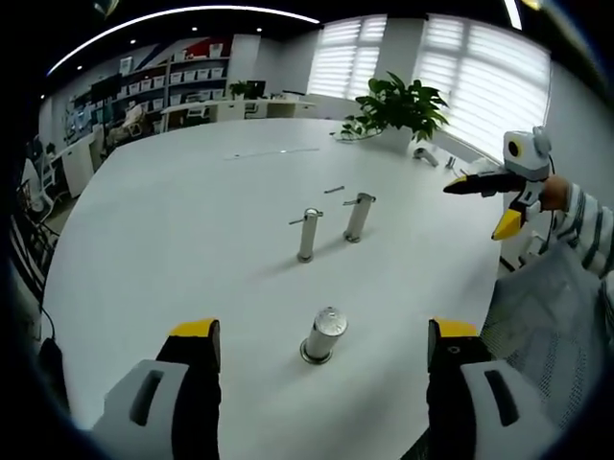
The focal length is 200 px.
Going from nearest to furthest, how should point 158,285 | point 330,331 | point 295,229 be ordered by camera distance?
1. point 330,331
2. point 158,285
3. point 295,229

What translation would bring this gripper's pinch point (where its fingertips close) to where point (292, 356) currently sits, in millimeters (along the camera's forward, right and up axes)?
(29, -27, -42)

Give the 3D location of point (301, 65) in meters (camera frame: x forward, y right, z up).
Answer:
(3.395, -0.426, 3.770)

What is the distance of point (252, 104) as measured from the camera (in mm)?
3568

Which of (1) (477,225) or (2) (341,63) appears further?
(2) (341,63)

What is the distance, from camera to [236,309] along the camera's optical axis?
168 millimetres

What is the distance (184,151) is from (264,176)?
314 mm

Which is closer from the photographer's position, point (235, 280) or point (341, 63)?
point (235, 280)

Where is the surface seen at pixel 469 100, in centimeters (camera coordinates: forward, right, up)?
(147.2, 170.9, 153.5)

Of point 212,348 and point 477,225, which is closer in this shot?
point 212,348

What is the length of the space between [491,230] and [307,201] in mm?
497

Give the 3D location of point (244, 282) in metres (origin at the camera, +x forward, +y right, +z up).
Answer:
(0.193, -0.078, -0.049)

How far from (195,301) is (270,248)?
10.8 cm

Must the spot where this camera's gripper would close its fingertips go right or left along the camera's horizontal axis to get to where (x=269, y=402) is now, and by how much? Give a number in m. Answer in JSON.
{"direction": "left", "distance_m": 0.042}

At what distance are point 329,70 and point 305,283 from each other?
4.164 meters

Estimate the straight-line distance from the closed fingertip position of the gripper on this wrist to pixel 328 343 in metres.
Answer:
0.012

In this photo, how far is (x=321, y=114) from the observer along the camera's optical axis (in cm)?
338.8

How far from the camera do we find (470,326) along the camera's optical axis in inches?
3.24

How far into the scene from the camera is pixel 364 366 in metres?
0.145

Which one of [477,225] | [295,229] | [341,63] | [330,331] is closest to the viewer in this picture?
[330,331]

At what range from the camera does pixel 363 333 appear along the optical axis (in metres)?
0.171

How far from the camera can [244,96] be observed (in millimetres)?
2593

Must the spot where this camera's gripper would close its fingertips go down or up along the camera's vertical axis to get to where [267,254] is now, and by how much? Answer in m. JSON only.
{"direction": "up", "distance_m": 0.035}

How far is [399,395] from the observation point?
12.3cm

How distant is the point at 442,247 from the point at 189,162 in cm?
57.2

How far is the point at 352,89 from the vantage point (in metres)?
2.748

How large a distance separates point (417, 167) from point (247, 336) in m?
0.761
